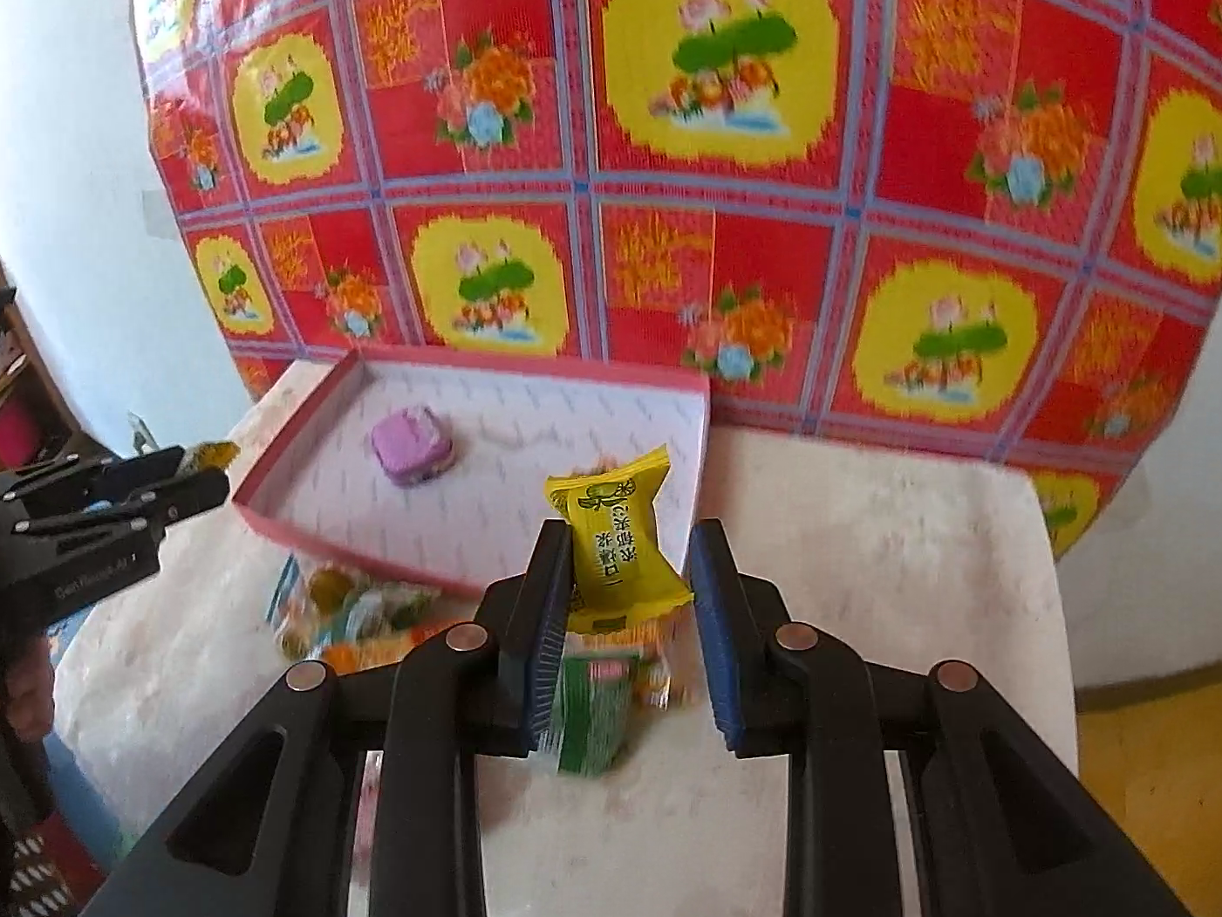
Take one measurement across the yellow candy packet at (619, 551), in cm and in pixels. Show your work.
Actual size ≈ 3.5 cm
Edges: (607, 472), (632, 625)
Size in the image = sqrt((632 - 607)^2 + (625 - 472)^2) = 155 px
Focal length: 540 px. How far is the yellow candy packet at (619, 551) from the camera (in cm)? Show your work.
Distance = focal length * actual size / size in the image = 540 * 3.5 / 155 = 12.2 cm
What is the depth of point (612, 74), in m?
0.233
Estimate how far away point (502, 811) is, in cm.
17.0
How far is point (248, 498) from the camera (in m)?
0.272
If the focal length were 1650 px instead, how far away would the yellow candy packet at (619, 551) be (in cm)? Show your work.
Distance = focal length * actual size / size in the image = 1650 * 3.5 / 155 = 37.3 cm
